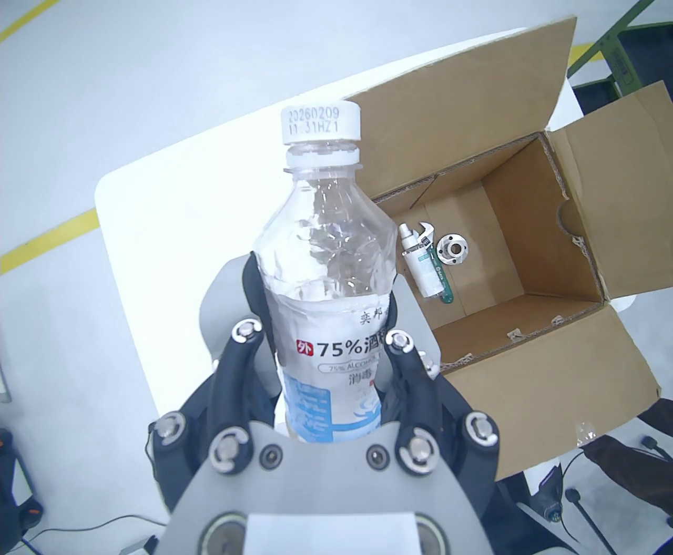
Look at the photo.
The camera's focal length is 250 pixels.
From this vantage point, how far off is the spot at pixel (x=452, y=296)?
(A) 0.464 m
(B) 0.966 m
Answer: A
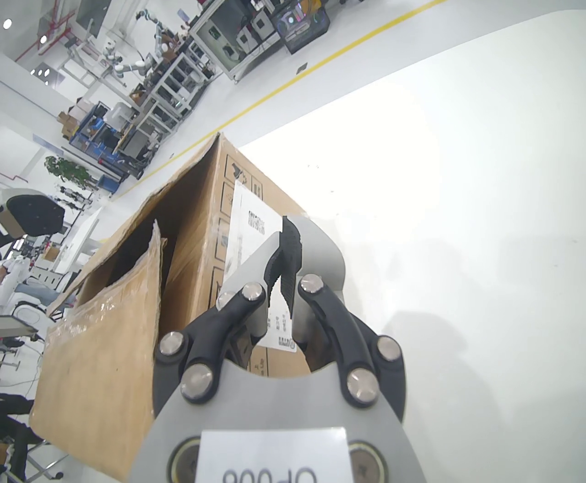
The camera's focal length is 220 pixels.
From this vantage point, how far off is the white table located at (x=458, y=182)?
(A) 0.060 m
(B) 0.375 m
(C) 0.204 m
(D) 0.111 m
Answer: C
